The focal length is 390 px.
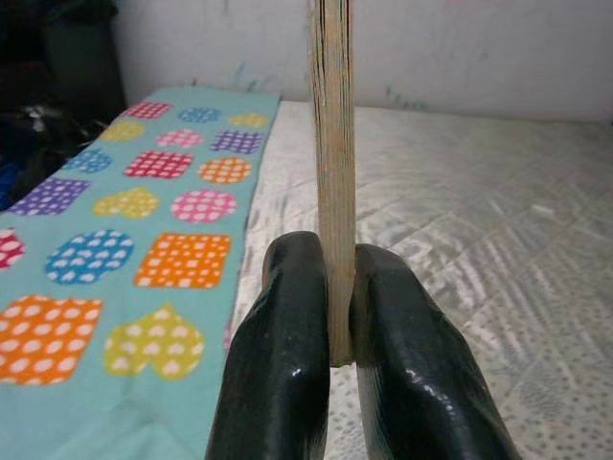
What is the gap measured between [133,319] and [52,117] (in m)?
0.86

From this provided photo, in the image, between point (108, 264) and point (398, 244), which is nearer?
point (108, 264)

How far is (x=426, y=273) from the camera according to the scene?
656mm

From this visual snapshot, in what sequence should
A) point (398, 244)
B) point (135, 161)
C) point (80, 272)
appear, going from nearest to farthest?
point (80, 272) → point (398, 244) → point (135, 161)

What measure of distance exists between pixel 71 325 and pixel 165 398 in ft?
0.60

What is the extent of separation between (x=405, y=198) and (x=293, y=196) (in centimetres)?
24.7

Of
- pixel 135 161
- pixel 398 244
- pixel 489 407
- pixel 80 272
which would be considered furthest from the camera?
pixel 135 161

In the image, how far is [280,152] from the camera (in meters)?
1.01

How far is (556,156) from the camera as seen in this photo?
1.13 metres

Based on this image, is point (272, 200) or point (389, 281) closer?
point (389, 281)

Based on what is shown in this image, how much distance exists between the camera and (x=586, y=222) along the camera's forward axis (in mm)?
837

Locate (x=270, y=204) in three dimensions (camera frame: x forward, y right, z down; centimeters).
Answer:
(79.8, -8.5, -5.1)

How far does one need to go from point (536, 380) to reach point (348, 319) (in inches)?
20.64

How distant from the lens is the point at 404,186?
35.60 inches

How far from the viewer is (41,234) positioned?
0.66m

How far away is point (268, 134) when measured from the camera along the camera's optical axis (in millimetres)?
1094

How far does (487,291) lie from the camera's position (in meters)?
0.63

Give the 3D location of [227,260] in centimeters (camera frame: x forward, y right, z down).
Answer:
(64.4, -14.0, 5.1)

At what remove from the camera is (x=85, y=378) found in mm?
452

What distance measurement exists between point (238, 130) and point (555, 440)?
0.96 m

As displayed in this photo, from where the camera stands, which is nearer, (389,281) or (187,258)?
(389,281)

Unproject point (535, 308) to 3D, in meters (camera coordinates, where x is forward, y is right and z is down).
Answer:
(0.605, 0.348, 0.123)

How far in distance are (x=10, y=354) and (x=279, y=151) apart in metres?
0.70
